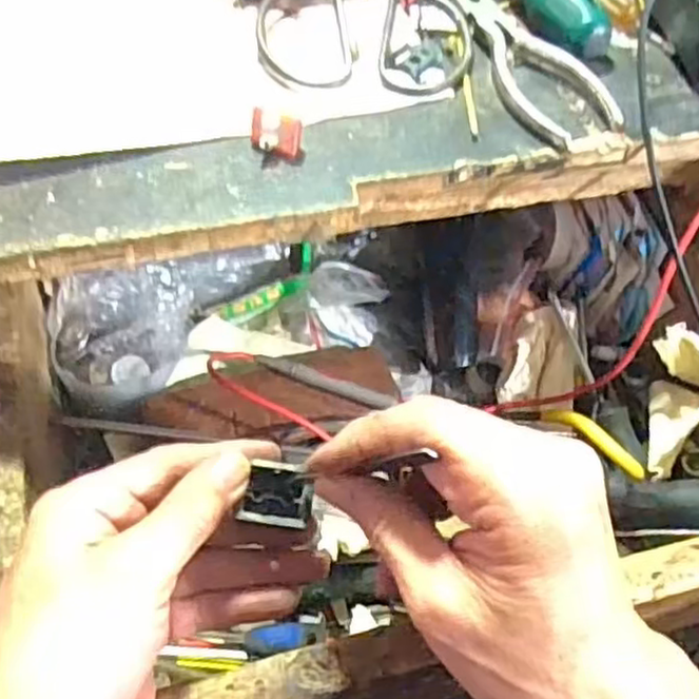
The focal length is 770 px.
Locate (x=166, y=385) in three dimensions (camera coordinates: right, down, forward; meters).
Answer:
(-0.107, 0.021, 0.448)

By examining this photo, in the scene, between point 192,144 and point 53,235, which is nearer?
point 53,235

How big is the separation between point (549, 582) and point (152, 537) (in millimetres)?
142

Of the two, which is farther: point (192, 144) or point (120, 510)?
point (192, 144)

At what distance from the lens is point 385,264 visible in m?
0.513

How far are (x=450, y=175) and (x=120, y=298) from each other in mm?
208

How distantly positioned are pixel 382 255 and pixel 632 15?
0.205 m

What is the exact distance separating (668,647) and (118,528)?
0.206m

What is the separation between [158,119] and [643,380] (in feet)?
1.069

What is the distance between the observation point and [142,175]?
340 millimetres

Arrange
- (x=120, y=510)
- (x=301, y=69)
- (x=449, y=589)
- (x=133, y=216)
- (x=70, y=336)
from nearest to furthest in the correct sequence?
(x=449, y=589) < (x=120, y=510) < (x=133, y=216) < (x=301, y=69) < (x=70, y=336)

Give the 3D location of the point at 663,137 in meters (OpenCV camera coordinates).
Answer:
(0.154, -0.104, 0.372)

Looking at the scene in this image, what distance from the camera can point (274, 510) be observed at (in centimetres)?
32.0

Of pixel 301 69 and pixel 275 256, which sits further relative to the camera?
pixel 275 256

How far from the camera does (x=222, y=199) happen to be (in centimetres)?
33.2

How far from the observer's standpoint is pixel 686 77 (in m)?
0.398

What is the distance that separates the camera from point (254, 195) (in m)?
0.335

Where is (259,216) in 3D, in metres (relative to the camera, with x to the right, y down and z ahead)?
(-0.039, -0.057, 0.328)

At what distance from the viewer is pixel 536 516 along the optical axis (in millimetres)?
229

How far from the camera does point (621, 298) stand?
488mm

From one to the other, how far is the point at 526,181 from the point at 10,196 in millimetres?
260

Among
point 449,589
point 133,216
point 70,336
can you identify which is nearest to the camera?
point 449,589

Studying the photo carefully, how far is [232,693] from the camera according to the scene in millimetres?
300
